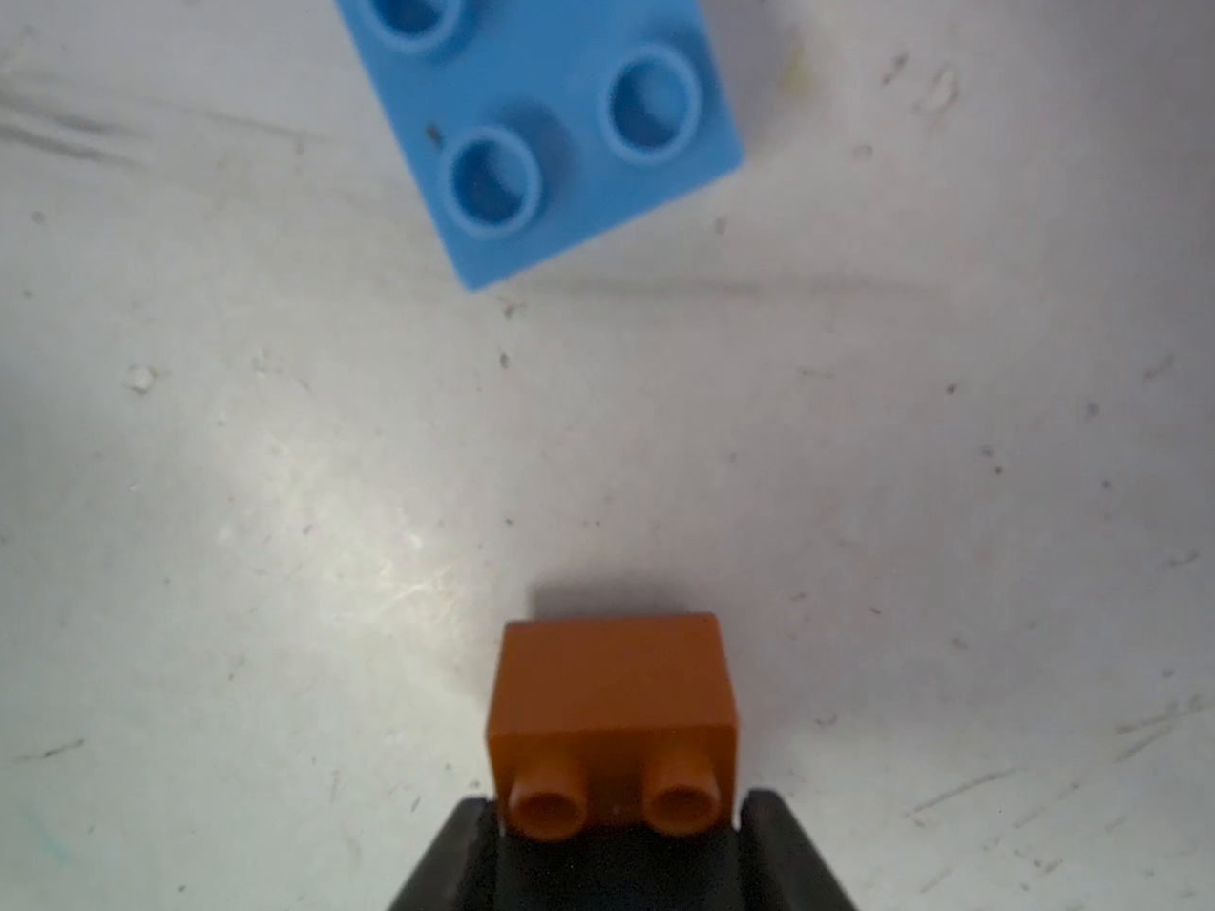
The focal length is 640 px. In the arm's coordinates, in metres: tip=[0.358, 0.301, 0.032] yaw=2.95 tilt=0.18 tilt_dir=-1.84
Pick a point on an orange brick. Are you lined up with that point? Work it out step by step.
Orange brick: pixel (616, 688)
Where the gripper would land: (614, 755)
Gap right in the picture ≈ 0.000 m
Gap up in the picture ≈ 0.025 m
Picture right, in the arm's axes = (cos(yaw), sin(yaw)) = (cos(2.95), sin(2.95)) = (-0.982, 0.190)
Picture up, in the arm's axes = (-sin(yaw), cos(yaw)) = (-0.190, -0.982)
Move = gap right * picture right + gap up * picture up = 0.000 * (-0.982, 0.190) + 0.025 * (-0.190, -0.982) = (-0.005, -0.025) m
New position = tip + move = (0.358, 0.301) + (-0.005, -0.025) = (0.353, 0.276) m
Length of the move = sqrt((-0.005)^2 + (-0.025)^2) = 0.025 m
Lined up (within 0.02 m)? 0.025 >= 0.02, so no
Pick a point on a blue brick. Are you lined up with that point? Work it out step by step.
Blue brick: pixel (551, 83)
Where the gripper would land: (614, 755)
Gap right in the picture ≈ -0.006 m
Gap up in the picture ≈ 0.090 m
Picture right, in the arm's axes = (cos(yaw), sin(yaw)) = (cos(2.95), sin(2.95)) = (-0.982, 0.190)
Picture up, in the arm's axes = (-sin(yaw), cos(yaw)) = (-0.190, -0.982)
Move = gap right * picture right + gap up * picture up = -0.006 * (-0.982, 0.190) + 0.090 * (-0.190, -0.982) = (-0.011, -0.090) m
New position = tip + move = (0.358, 0.301) + (-0.011, -0.090) = (0.347, 0.211) m
Length of the move = sqrt((-0.011)^2 + (-0.090)^2) = 0.091 m
Lined up (within 0.02 m)? 0.091 >= 0.02, so no
